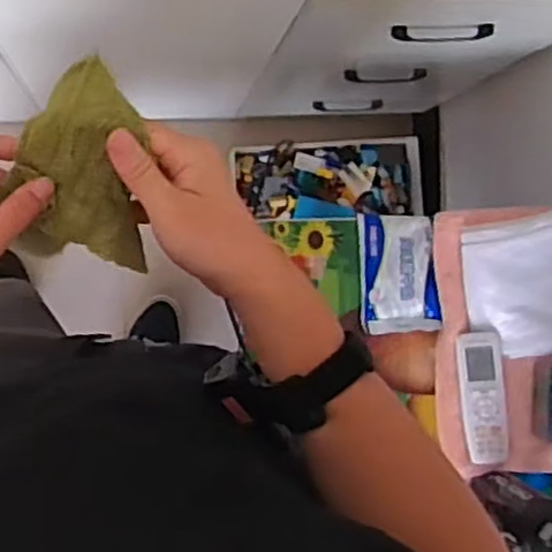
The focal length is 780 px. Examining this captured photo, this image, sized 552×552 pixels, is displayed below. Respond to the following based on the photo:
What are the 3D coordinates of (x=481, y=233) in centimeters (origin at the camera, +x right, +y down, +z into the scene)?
(24.5, -5.3, 99.8)

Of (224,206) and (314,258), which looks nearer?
(224,206)

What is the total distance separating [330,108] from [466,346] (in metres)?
0.55

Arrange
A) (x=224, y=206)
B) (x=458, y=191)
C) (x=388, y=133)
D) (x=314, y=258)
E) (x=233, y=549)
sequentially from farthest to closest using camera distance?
(x=388, y=133) → (x=458, y=191) → (x=314, y=258) → (x=224, y=206) → (x=233, y=549)

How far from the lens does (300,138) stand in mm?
1505

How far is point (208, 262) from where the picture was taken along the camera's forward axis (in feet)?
1.54

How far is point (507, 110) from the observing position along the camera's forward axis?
47.40 inches

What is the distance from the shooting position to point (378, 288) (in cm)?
100.4

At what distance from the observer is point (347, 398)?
19.65 inches

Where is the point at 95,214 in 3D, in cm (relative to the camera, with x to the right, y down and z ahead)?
(-11.8, -4.0, 49.3)

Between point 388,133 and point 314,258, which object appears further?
point 388,133

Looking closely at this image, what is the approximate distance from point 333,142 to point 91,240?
107.3 centimetres

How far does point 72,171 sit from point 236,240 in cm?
11.5

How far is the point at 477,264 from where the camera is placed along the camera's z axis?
1004 millimetres

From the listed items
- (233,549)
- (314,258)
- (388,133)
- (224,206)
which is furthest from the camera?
(388,133)

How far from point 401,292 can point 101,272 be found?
0.70 m

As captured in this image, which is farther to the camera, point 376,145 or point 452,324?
point 376,145

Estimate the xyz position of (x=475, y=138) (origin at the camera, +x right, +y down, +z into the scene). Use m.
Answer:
(0.312, -0.220, 1.306)

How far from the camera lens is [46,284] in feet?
4.86

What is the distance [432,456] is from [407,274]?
0.52 m

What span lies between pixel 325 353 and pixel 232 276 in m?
0.07

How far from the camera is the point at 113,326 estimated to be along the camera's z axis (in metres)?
1.49

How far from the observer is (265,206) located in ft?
4.95
